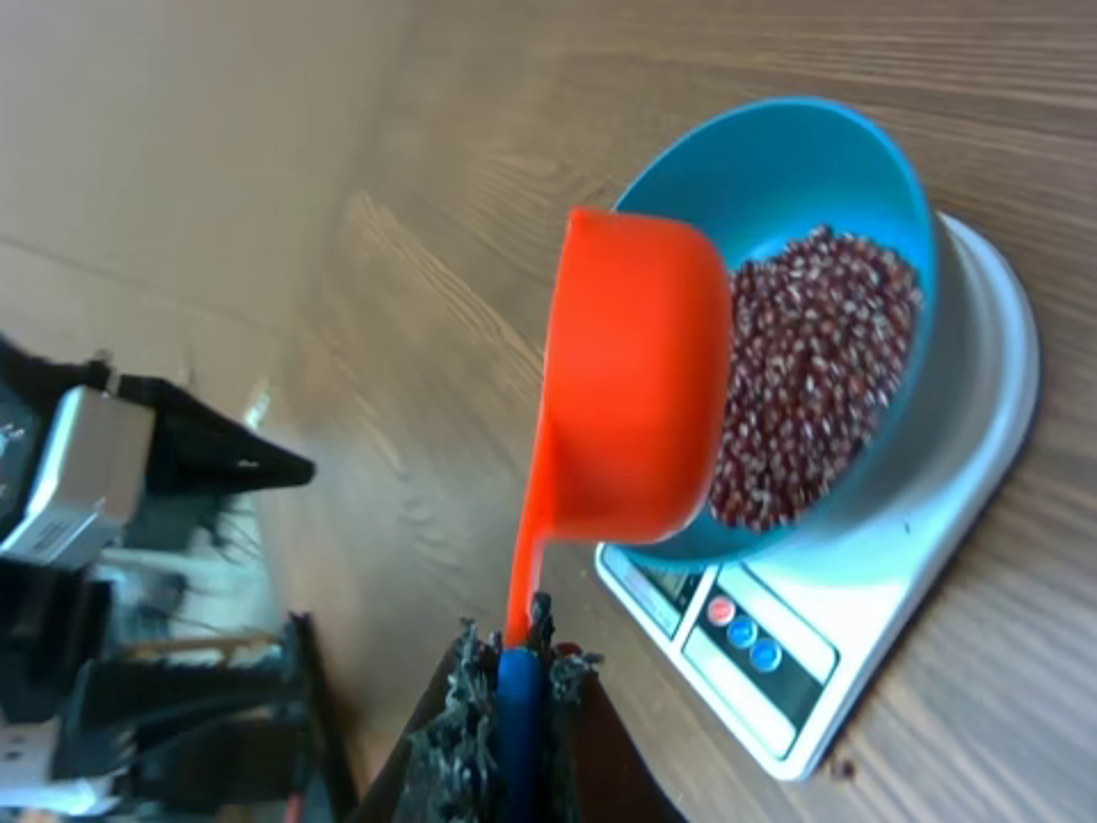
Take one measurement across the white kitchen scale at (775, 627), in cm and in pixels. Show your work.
Actual span ≈ 19.6 cm
Edges: (687, 677), (1037, 339)
Span in pixels = √((1037 - 687)² + (677 - 339)²) = 487 px
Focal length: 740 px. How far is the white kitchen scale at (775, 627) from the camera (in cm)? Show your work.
Distance from the camera = focal length · actual span / span in pixels = 740 · 19.6 / 487 = 29.8 cm
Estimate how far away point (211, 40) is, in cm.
79.3
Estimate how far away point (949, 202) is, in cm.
30.8
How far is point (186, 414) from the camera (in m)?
0.305
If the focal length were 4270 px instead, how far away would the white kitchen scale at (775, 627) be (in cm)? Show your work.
Distance from the camera = focal length · actual span / span in pixels = 4270 · 19.6 / 487 = 171.9 cm
